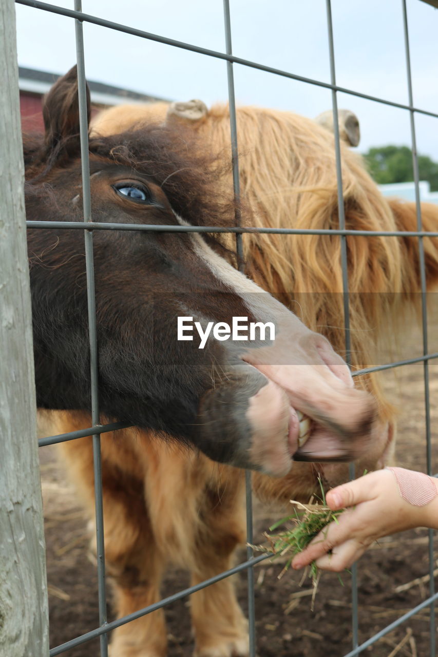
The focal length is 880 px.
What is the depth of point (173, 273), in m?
1.007
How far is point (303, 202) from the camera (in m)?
1.369
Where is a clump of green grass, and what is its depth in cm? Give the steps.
Location: (299, 534)
Edge pixels: (278, 577), (321, 484)
Span in the image = sqrt((321 - 278)**2 + (577 - 484)**2) = 102 px
Actual span ~ 11.0 cm
Distance from the camera = focal length * actual span / span in the image = 880 * 11.0 / 102 = 94.9 cm
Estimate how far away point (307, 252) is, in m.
1.337
